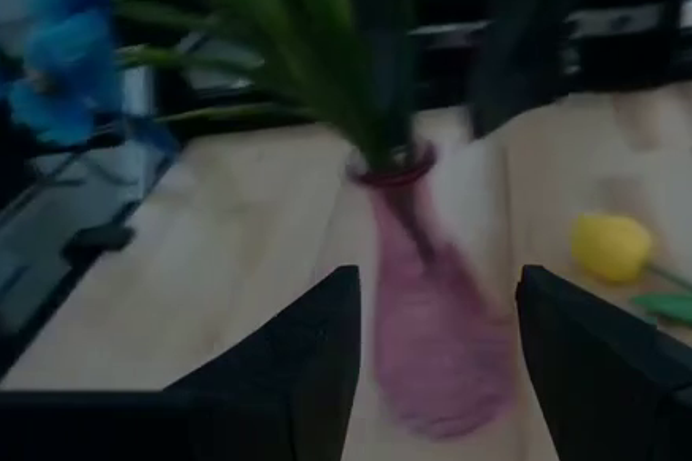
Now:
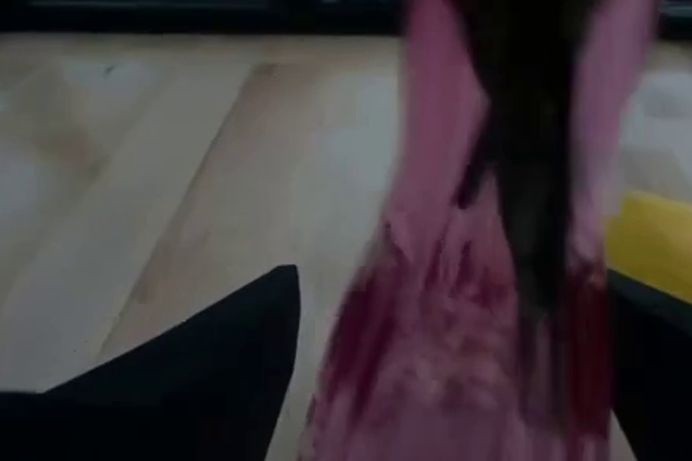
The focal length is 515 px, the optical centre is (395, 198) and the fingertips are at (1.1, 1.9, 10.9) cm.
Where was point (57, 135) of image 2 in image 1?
[239, 205]
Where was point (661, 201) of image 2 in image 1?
[601, 217]
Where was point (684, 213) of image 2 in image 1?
[613, 223]
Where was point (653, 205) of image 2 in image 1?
[593, 220]
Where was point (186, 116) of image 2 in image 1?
[313, 185]
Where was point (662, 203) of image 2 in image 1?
[601, 218]
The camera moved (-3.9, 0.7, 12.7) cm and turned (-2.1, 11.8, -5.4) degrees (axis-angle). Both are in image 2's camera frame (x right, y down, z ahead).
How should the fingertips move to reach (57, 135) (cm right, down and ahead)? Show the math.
In image 1: (239, 205)
Lens distortion: small
With the camera's turn undone = (239, 205) rotated by (2.1, -11.8, 5.4) degrees = (115, 164)
Disparity in x = 115 - 57 = 58 px
Pixels from centre = 115 - 395 = -280 px
Depth = (focal length * move right - pixels from centre * move ahead) / disparity = (515 * (-3.9) - (-280) * 12.7) / 58 = (-2008.5 - (-3556)) / 58 = 1547.5 / 58 = 26.7 cm
Right of the camera ≈ -17.7 cm
Down from the camera ≈ -3.3 cm
Offset = (right, down, depth) - fingertips = (-17.7, -3.3, 26.7) - (1.1, 1.9, 10.9) = (-18.8, -5.2, 15.8) cm
Between the fingers? no
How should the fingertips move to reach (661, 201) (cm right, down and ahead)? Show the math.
In image 1: (601, 217)
Lens distortion: small
With the camera's turn undone = (601, 217) rotated by (2.1, -11.8, 5.4) degrees = (484, 211)
Disparity in x = 484 - 661 = -177 px
Pixels from centre = 484 - 395 = 89 px
Depth = (focal length * move right - pixels from centre * move ahead) / disparity = (515 * (-3.9) - 89 * 12.7) / (-177) = (-2008.5 - 1130.3) / (-177) = -3138.8 / (-177) = 17.7 cm
Right of the camera = (x - centre x) * depth / focal length = (661 - 395) * 17.7 / 515 = 9.1 cm
Down from the camera = (y - centre y) * depth / focal length = (201 - 198) * 17.7 / 515 = 0.1 cm
Offset = (right, down, depth) - fingertips = (9.1, 0.1, 17.7) - (1.1, 1.9, 10.9) = (8.0, -1.8, 6.8) cm
Between the fingers? no
